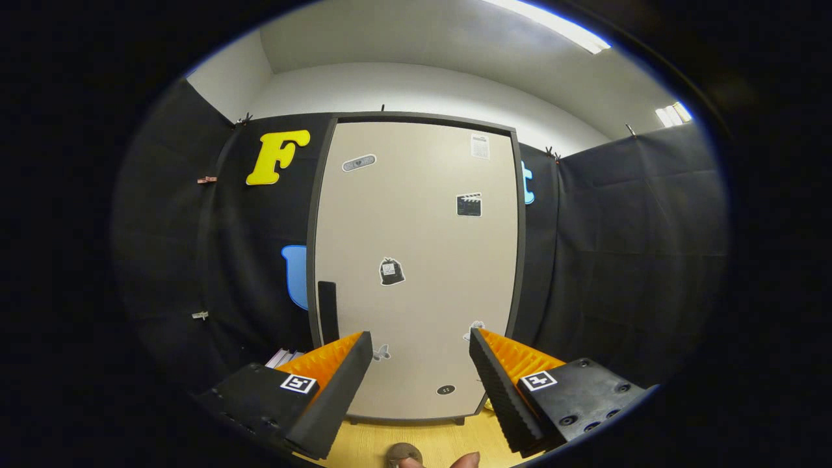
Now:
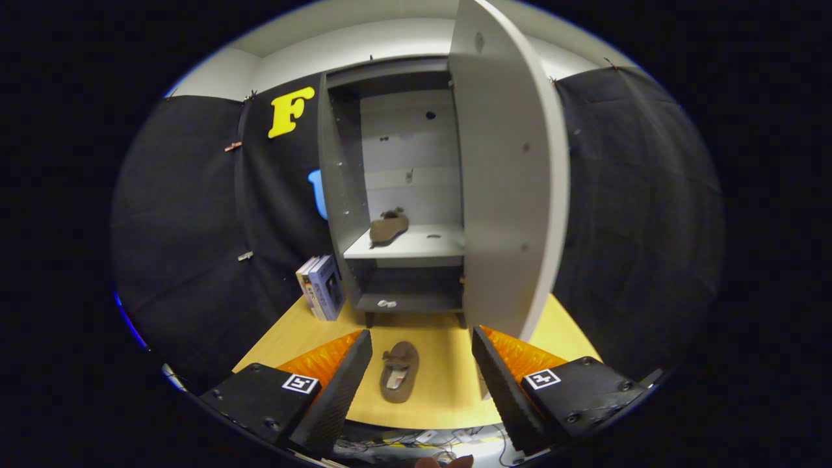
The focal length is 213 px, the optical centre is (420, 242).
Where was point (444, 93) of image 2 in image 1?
hidden
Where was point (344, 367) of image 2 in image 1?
on the gripper
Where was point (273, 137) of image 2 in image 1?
[251, 185]
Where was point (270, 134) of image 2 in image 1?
[249, 180]
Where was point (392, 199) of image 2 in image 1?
hidden
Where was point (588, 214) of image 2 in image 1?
[578, 304]
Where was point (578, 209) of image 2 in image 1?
[568, 300]
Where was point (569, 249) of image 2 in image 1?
[554, 340]
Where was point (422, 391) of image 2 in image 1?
out of view
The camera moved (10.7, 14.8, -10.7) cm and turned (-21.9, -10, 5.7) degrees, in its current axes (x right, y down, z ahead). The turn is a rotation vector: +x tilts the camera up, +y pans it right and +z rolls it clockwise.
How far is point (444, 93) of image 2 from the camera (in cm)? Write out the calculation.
Match in image 1: hidden, so can't triangulate
Depth by eye ≈ 60.0 cm
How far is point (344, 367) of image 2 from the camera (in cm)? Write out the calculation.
Match in image 1: it moves with the camera, so can't triangulate
Depth by eye ≈ 8.9 cm
